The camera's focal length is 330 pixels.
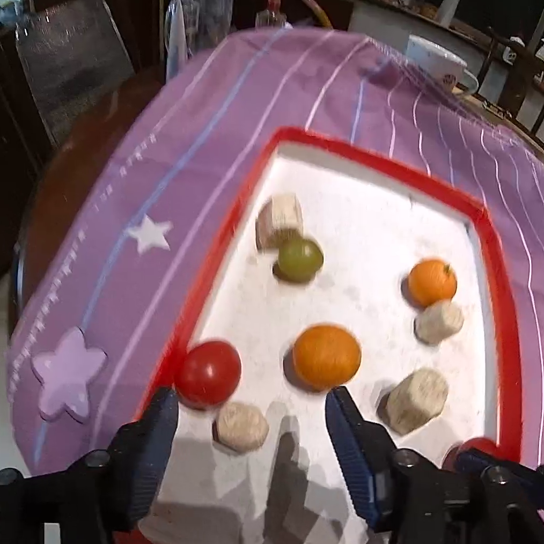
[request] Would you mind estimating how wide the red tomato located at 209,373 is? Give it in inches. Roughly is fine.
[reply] roughly 1 in
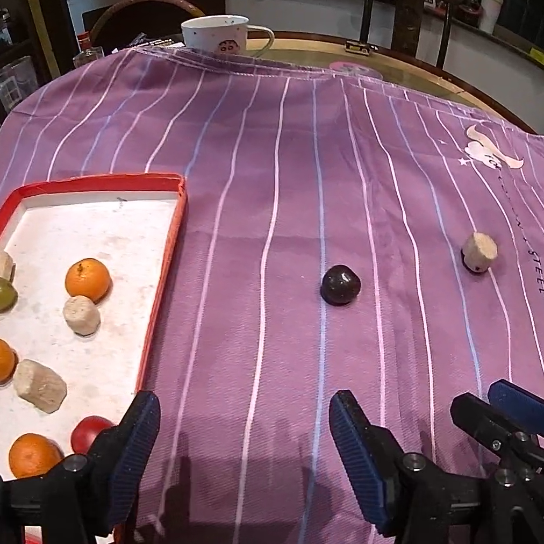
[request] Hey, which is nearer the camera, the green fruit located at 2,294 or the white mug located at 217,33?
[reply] the green fruit
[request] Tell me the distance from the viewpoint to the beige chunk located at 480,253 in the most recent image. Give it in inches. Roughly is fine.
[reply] roughly 9 in
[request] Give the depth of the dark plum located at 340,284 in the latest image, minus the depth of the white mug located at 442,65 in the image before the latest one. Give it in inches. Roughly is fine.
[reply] -4 in
